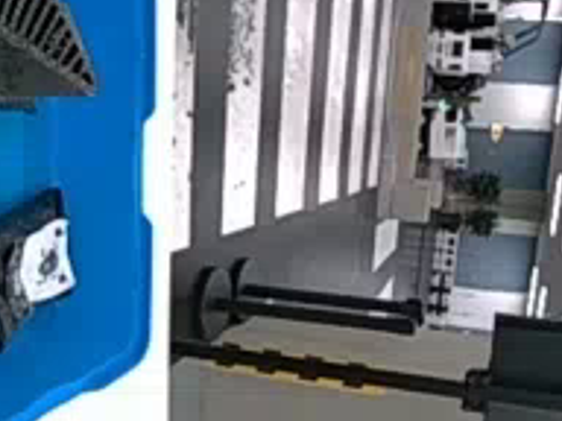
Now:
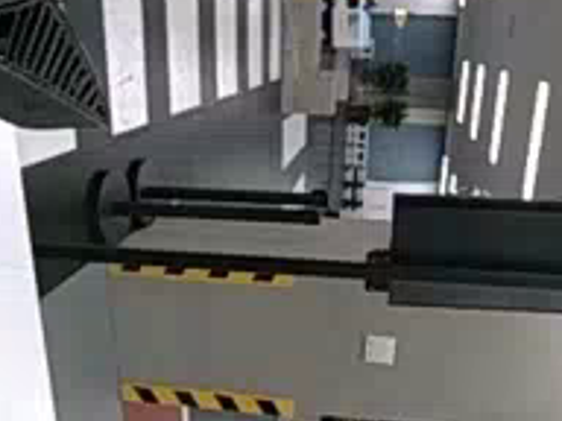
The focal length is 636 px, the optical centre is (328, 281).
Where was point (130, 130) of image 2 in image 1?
[237, 230]
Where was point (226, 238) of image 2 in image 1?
[318, 341]
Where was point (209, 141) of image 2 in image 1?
[307, 244]
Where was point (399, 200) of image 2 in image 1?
[500, 320]
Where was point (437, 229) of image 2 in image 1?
[540, 353]
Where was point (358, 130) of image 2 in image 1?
[448, 236]
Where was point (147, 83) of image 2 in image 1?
[257, 188]
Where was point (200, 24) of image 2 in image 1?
[309, 136]
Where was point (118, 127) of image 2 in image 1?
[227, 227]
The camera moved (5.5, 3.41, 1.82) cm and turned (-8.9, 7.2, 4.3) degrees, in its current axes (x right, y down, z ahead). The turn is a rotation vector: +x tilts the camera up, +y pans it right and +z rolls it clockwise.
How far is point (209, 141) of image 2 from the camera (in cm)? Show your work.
Same point in image 1: (307, 244)
Lens distortion: small
With the camera's turn undone = (307, 244) rotated by (8.9, -7.2, -4.3) degrees = (218, 147)
Disparity in x = 218 - 209 = 9 px, too small to triangulate
Depth: about 407.7 cm
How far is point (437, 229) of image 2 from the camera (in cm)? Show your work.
Same point in image 1: (540, 353)
Lens distortion: small
With the camera's turn undone = (540, 353) rotated by (8.9, -7.2, -4.3) degrees = (455, 241)
Disparity in x = 455 - 437 = 18 px
Pixels from centre = 455 - 328 = 127 px
Depth = (focal length * move right - pixels from centre * move ahead) / disparity = (636 * 5.5 - 127 * 1.82) / 18 = (3498 - 231.14) / 18 = 3266.86 / 18 = 181.5 cm
